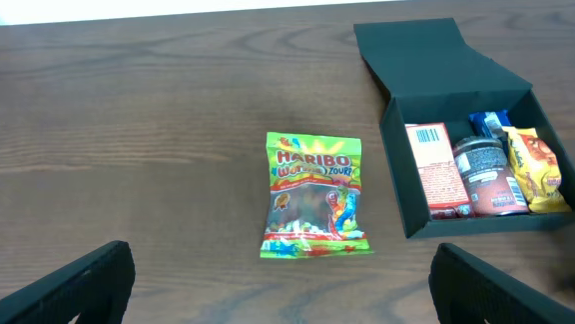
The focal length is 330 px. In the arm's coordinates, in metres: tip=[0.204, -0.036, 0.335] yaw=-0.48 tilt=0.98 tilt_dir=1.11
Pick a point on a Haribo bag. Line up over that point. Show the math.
Haribo bag: pixel (314, 162)
Where the gripper would land: (284, 315)
Error right in the image ~ 0.045 m
Error up in the image ~ 0.194 m
Image right, in the arm's axes = (cos(yaw), sin(yaw)) = (cos(-0.48), sin(-0.48)) = (0.887, -0.462)
Image up, in the arm's axes = (-sin(yaw), cos(yaw)) = (0.462, 0.887)
Move = error right * image right + error up * image up = 0.045 * (0.887, -0.462) + 0.194 * (0.462, 0.887) = (0.130, 0.151) m
Goal = tip + move = (0.204, -0.036) + (0.130, 0.151) = (0.334, 0.115) m
Distance to move = sqrt(0.130**2 + 0.151**2) = 0.199 m
Lined up to begin with (within 0.02 m)? 0.199 >= 0.02, so no
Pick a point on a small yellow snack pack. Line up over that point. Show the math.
Small yellow snack pack: pixel (532, 157)
Where the gripper would land: (284, 315)
Error right in the image ~ 0.311 m
Error up in the image ~ 0.171 m
Image right, in the arm's axes = (cos(yaw), sin(yaw)) = (cos(-0.48), sin(-0.48)) = (0.887, -0.462)
Image up, in the arm's axes = (-sin(yaw), cos(yaw)) = (0.462, 0.887)
Move = error right * image right + error up * image up = 0.311 * (0.887, -0.462) + 0.171 * (0.462, 0.887) = (0.355, 0.008) m
Goal = tip + move = (0.204, -0.036) + (0.355, 0.008) = (0.559, -0.028) m
Distance to move = sqrt(0.355**2 + 0.008**2) = 0.355 m
Lined up to begin with (within 0.02 m)? 0.355 >= 0.02, so no
